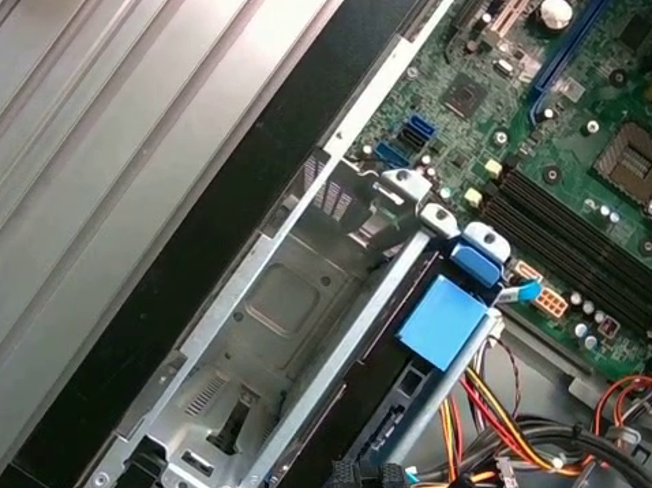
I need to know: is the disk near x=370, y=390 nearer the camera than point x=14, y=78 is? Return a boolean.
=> true
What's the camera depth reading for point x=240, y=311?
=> 32.8 cm
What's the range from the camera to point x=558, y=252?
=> 31.7 cm
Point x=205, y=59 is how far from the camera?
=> 34.4 cm
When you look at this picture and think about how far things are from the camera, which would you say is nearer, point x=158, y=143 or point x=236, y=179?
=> point x=236, y=179
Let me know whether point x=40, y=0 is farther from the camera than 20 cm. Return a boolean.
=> true
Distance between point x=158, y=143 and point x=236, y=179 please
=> 19.7 cm
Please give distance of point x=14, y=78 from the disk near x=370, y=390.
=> 30.1 cm
